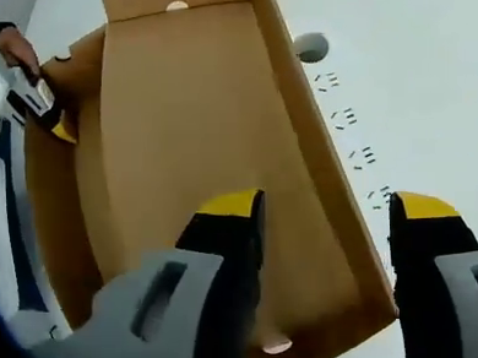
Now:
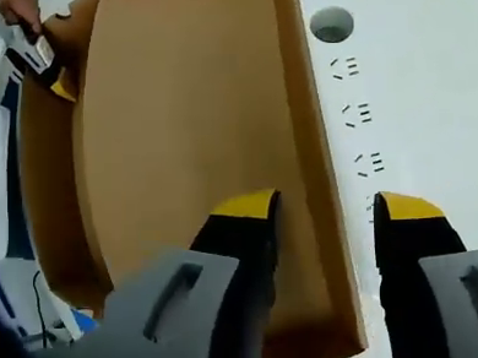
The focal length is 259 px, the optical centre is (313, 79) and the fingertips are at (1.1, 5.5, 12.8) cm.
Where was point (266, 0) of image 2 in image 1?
[255, 34]
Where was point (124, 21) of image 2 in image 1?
[132, 58]
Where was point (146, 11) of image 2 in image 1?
[152, 49]
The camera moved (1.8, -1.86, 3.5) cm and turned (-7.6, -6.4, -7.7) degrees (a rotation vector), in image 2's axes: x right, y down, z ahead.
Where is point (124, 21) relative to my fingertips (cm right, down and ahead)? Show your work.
In image 1: (132, 58)
Lens distortion: too large to triangulate
Depth ~ 15.5 cm
Right of the camera ~ -14.5 cm
Down from the camera ~ -4.4 cm
Offset = (right, down, depth) - fingertips = (-14.5, -4.4, 15.5) - (1.1, 5.5, 12.8) = (-15.6, -9.9, 2.7) cm
Would the fingertips close on that exact spot? no
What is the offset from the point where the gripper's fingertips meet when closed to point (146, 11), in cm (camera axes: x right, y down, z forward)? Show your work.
In image 1: (152, 49)
Lens distortion: too large to triangulate
Depth ~ 16.2 cm
Right of the camera ~ -12.7 cm
Down from the camera ~ -5.2 cm
Offset = (right, down, depth) - fingertips = (-12.7, -5.2, 16.2) - (1.1, 5.5, 12.8) = (-13.8, -10.7, 3.4) cm
Would the fingertips close on that exact spot? no
